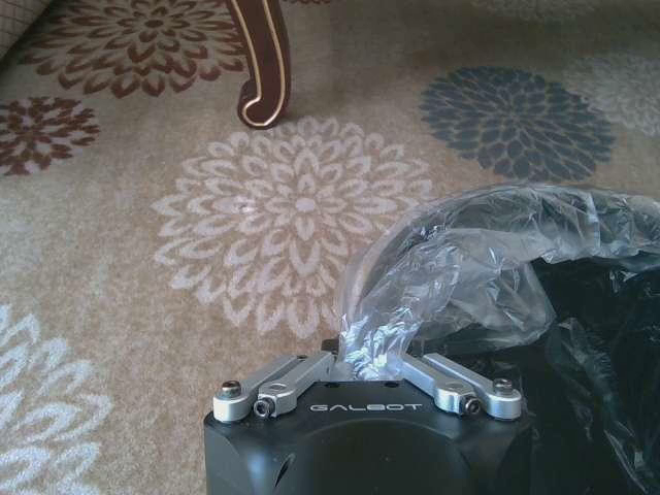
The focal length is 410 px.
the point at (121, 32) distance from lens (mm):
919
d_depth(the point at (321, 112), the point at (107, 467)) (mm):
372
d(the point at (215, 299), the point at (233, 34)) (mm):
711
